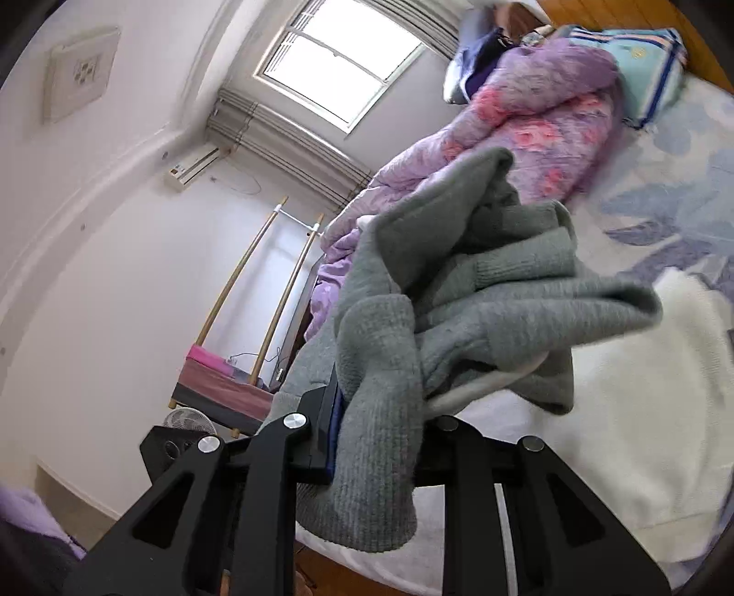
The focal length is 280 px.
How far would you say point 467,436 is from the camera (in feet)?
0.241

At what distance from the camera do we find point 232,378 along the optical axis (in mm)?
1617

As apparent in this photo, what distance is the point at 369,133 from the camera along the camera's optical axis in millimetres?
2880

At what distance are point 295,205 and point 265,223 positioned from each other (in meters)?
0.673

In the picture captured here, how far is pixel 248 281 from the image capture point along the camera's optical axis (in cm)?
247.7

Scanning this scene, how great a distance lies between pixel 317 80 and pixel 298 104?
0.373 m

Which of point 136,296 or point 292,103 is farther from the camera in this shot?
point 292,103

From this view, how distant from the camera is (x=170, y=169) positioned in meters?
2.516

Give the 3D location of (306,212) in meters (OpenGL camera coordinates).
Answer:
(-0.781, 1.138, -3.557)

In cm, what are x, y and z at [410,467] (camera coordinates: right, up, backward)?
(1.2, -4.7, -6.7)

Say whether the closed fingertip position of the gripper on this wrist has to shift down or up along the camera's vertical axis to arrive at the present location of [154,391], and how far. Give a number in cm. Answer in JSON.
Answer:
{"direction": "down", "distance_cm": 61.5}

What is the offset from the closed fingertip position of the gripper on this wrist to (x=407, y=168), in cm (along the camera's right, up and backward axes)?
(18.7, 61.3, -102.4)

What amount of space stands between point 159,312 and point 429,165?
216.1 cm

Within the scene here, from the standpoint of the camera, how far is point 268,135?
2985 millimetres

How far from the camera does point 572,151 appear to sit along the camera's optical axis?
421mm

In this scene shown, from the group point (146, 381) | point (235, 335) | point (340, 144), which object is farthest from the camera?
point (340, 144)

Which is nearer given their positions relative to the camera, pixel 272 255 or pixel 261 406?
pixel 261 406

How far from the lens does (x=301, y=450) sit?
7.3cm

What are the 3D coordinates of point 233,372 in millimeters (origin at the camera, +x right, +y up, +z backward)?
(-877, -496, -1691)

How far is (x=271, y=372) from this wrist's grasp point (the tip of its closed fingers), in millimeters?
2097

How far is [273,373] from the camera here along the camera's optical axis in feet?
6.631

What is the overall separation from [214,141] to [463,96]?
10.552 ft

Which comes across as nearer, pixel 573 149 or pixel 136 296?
pixel 573 149

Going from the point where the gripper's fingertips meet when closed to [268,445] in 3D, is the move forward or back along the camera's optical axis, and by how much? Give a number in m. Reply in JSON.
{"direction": "back", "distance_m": 0.060}

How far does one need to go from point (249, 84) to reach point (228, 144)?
903 mm

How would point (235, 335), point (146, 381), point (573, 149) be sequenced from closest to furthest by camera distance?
point (573, 149)
point (146, 381)
point (235, 335)

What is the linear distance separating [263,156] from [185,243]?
165.2cm
